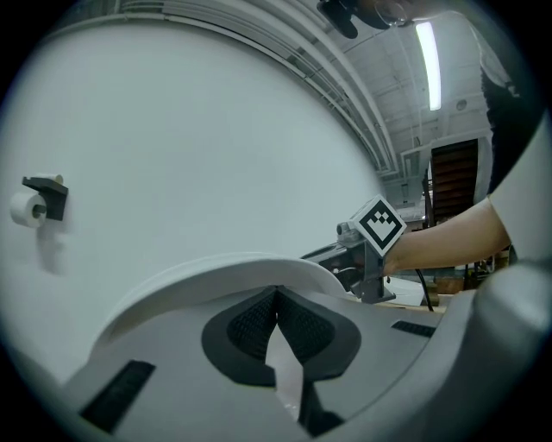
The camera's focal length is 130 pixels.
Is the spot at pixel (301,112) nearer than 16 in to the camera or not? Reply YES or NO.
NO
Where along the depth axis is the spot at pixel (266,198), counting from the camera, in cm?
53.6 cm
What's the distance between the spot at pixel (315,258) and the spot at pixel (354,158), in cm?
180.7 cm
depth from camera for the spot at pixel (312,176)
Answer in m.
0.766 m
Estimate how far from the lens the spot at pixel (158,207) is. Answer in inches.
11.9 in
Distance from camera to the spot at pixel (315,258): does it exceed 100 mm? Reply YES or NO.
YES
